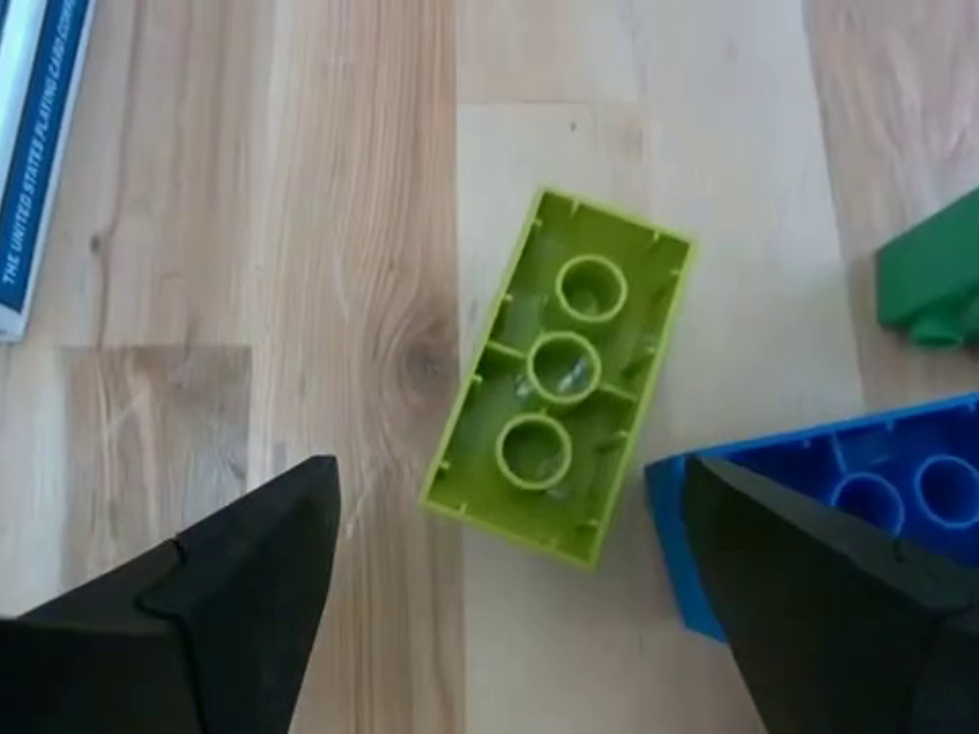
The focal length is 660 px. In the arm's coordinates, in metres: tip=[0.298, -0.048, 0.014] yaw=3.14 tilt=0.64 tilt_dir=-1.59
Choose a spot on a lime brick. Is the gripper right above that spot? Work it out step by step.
Lime brick: pixel (559, 378)
Where the gripper would land: (519, 492)
Error right in the image ≈ 0.008 m
Error up in the image ≈ 0.020 m
Image right, in the arm's axes = (cos(yaw), sin(yaw)) = (cos(3.14), sin(3.14)) = (-1.000, 0.002)
Image up, in the arm's axes = (-sin(yaw), cos(yaw)) = (-0.002, -1.000)
Move = error right × image right + error up × image up = 0.008 × (-1.000, 0.002) + 0.020 × (-0.002, -1.000) = (-0.008, -0.020) m
Target = tip + move = (0.298, -0.048) + (-0.008, -0.020) = (0.290, -0.068) m
Distance to move = √((-0.008)² + (-0.020)²) = 0.022 m
Lined up (within 0.02 m)? 0.022 ≥ 0.02, so no
